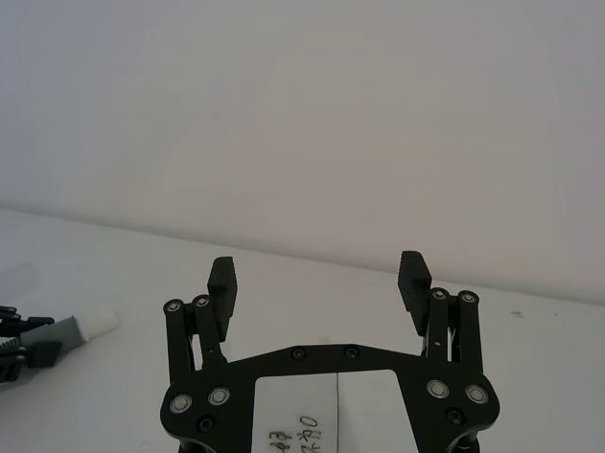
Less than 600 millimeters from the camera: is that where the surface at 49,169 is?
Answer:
yep
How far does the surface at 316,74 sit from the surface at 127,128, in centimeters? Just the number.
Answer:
21.1
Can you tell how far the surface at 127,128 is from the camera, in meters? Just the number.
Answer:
0.392
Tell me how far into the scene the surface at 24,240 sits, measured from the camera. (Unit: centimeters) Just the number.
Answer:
39.6
